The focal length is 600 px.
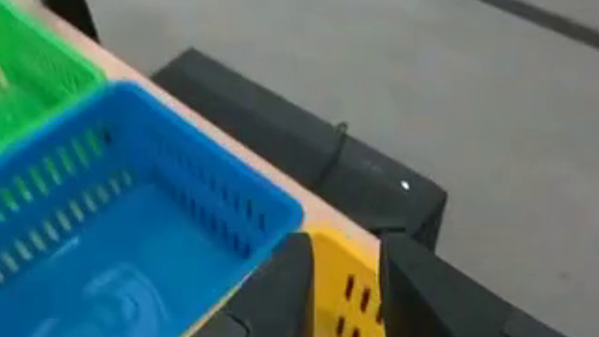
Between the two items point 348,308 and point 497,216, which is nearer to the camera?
point 348,308

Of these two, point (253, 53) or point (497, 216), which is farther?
point (253, 53)

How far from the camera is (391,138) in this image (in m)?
1.452

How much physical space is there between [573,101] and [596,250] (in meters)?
0.434

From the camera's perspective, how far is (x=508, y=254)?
4.054ft

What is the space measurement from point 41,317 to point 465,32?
1610mm

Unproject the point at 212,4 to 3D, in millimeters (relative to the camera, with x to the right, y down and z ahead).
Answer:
(-265, -501, 1828)

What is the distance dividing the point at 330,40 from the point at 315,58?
8.6cm

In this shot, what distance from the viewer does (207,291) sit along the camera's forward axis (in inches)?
10.10

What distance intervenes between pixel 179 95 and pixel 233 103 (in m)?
0.086

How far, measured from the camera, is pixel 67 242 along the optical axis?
27.4cm

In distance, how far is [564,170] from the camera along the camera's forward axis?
1365mm

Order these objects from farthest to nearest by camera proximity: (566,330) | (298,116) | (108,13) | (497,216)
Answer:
1. (108,13)
2. (497,216)
3. (566,330)
4. (298,116)

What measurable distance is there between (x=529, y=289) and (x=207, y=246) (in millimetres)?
1052

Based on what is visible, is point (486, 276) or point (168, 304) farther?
point (486, 276)

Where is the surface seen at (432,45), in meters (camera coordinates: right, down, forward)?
(0.366, -0.339, 1.662)

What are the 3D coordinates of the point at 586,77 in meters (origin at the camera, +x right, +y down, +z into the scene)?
(0.737, -0.235, 1.550)

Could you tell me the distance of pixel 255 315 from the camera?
7.4 centimetres

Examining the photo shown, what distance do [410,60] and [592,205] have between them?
1.945 feet

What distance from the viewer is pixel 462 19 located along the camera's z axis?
5.670ft

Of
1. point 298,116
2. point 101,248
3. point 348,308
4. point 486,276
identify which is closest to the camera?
point 348,308

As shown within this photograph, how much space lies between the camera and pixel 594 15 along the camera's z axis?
1711 mm

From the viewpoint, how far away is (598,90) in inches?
59.80
